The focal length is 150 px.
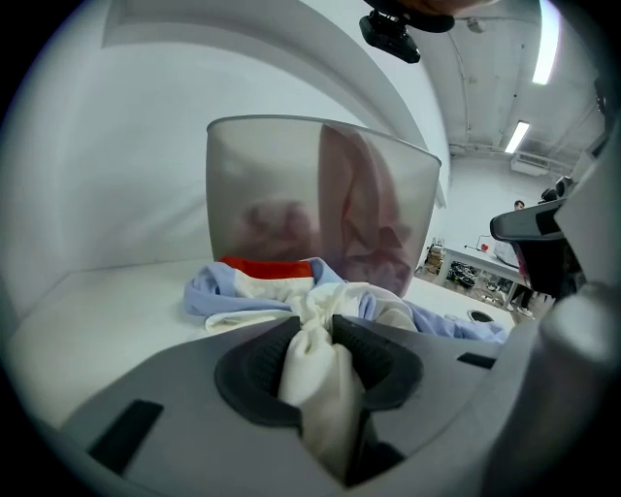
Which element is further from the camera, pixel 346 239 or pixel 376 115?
pixel 376 115

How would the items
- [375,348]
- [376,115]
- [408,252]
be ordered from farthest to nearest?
[376,115]
[408,252]
[375,348]

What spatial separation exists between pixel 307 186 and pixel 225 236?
0.386ft

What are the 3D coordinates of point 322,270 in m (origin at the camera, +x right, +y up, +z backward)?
(0.011, -0.025, -0.152)

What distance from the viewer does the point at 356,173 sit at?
0.509ft

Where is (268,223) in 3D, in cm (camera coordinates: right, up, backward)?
(-5.2, 2.7, -16.8)

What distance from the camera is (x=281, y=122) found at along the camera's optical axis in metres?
0.129

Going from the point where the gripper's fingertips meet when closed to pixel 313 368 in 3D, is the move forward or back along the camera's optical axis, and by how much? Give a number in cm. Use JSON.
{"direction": "back", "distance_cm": 3.7}

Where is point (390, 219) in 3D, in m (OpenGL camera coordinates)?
(0.101, 0.035, -0.176)

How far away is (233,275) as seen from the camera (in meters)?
0.133

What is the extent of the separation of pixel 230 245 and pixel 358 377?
0.616 feet

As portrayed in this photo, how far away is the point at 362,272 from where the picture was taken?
0.194m

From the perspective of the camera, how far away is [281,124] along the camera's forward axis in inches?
5.11

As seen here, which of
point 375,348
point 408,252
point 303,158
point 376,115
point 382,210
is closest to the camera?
point 375,348

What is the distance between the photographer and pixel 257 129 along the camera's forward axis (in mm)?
130

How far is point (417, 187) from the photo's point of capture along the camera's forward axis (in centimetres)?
16.9

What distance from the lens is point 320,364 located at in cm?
7.4

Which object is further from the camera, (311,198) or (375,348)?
(311,198)

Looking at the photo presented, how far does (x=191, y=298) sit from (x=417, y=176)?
0.976 feet

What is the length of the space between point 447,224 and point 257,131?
4.492 meters

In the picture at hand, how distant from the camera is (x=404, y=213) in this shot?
0.583 feet

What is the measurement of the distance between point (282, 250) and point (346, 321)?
0.382ft

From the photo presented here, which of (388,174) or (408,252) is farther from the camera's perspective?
(408,252)

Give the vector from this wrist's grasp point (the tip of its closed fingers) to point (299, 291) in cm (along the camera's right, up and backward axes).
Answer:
(-2.1, 0.9, -3.2)

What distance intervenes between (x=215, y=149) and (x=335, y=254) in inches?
7.69

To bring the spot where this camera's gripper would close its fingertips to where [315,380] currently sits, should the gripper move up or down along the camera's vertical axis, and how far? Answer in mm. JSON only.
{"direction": "down", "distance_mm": 23}

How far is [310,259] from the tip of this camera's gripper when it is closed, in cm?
6.9
